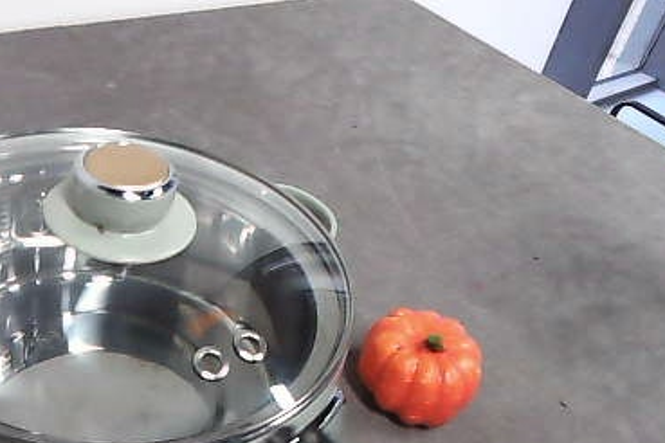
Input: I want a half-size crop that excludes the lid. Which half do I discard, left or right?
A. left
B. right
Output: A.
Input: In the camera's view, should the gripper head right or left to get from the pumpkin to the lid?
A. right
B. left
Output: B.
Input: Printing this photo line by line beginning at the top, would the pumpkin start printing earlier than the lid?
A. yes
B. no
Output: B.
